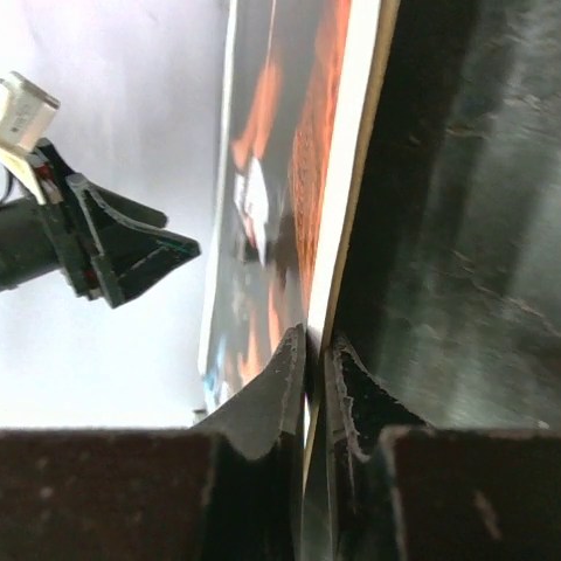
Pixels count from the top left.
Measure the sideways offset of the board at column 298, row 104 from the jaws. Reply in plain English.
For the board at column 298, row 104: 0.8 cm to the left.
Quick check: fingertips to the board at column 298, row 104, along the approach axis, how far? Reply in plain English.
Approximately 11.0 cm.
